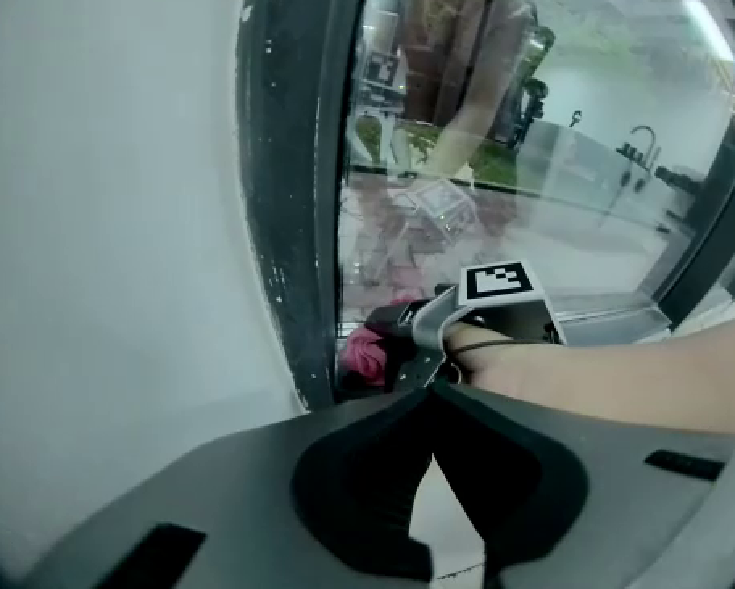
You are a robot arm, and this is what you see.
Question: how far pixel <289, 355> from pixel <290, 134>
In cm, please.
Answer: 16 centimetres

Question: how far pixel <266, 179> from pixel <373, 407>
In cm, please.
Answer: 11 centimetres

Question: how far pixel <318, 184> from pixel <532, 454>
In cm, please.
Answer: 14 centimetres

